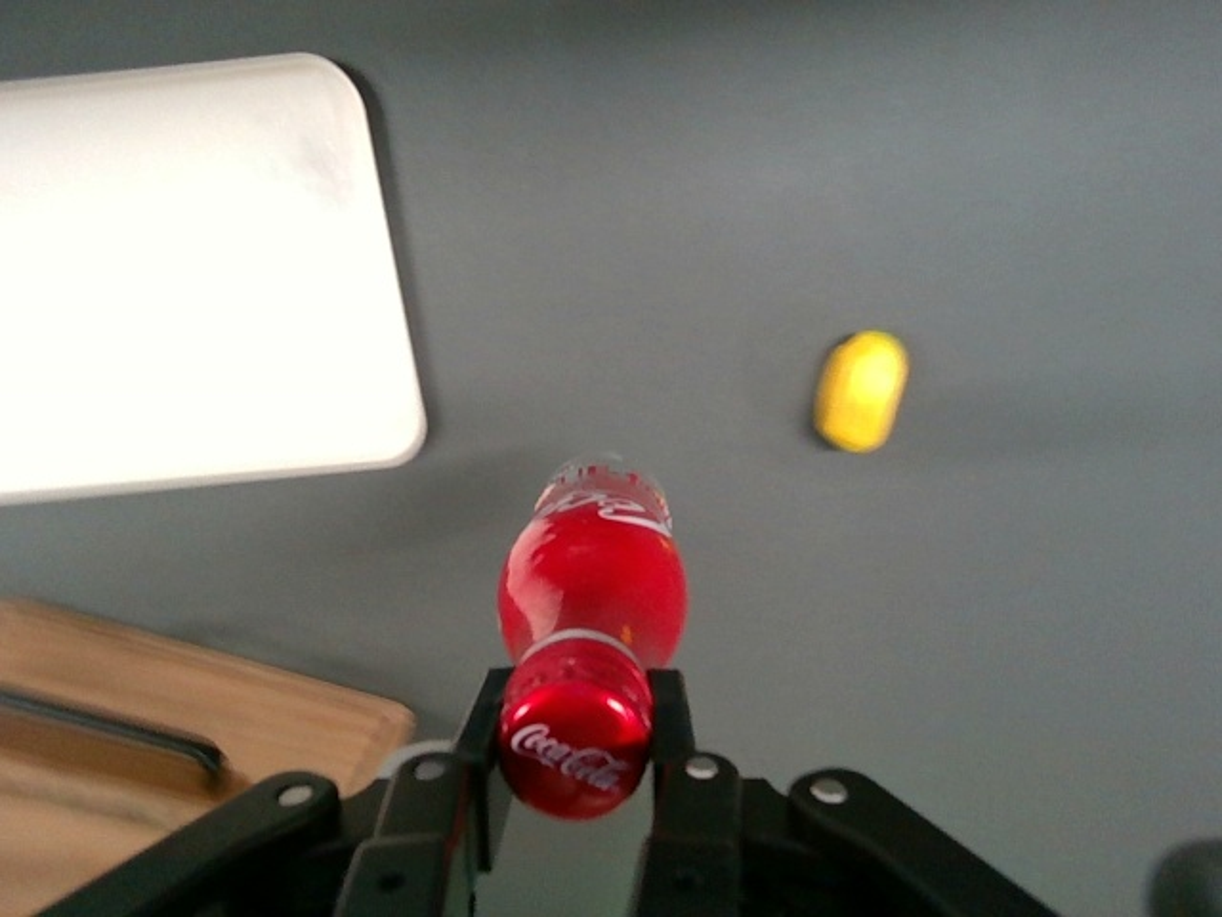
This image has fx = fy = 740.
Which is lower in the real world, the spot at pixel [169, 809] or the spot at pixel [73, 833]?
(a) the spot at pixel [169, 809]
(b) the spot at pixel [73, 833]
a
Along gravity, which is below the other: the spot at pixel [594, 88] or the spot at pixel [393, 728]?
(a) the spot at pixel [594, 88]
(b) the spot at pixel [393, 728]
a
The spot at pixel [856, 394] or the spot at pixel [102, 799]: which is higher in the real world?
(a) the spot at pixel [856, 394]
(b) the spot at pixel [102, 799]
b
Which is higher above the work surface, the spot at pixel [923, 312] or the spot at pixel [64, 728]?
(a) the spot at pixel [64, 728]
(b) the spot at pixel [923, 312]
a
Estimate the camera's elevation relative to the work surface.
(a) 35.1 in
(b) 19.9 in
b
